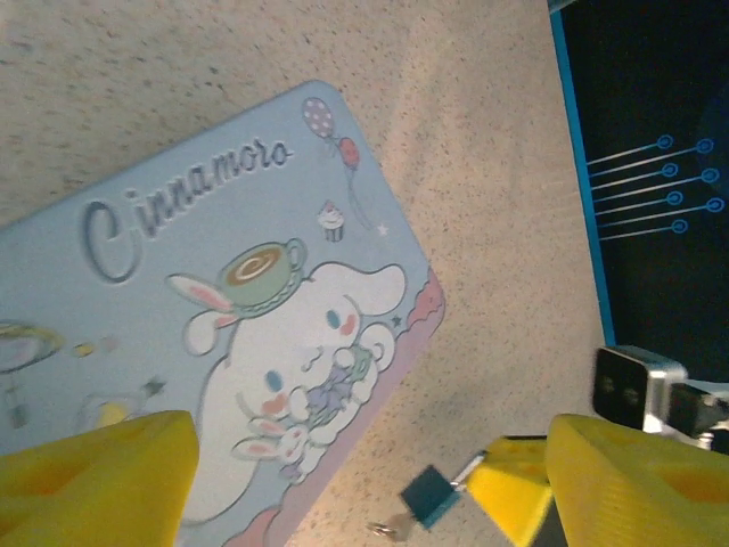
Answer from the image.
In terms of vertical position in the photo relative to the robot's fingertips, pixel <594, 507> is further down.
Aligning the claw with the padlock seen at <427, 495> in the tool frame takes 2.9 centimeters right and 12.9 centimeters down.
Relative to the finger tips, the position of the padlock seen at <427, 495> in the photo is lower.
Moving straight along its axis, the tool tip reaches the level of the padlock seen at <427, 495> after 8.1 centimeters.
